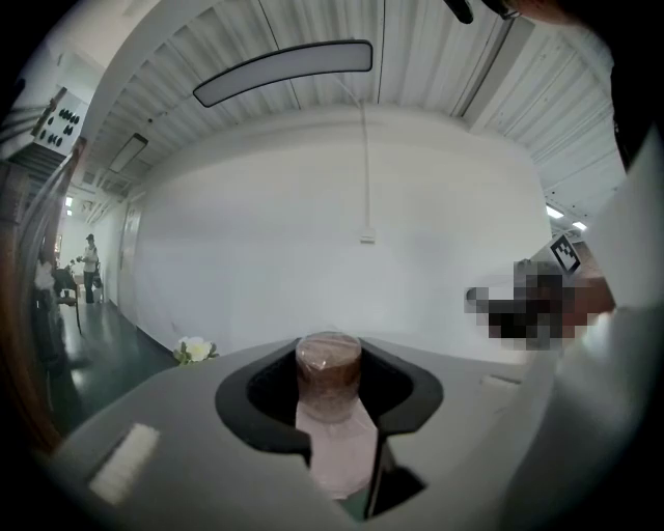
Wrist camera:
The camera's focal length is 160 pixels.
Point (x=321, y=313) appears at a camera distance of 37.6 inches.
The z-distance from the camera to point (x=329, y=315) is 37.3 inches.
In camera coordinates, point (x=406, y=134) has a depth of 38.4 inches.
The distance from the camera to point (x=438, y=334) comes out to 33.1 inches.
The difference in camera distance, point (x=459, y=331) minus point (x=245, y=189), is -11.6 inches.
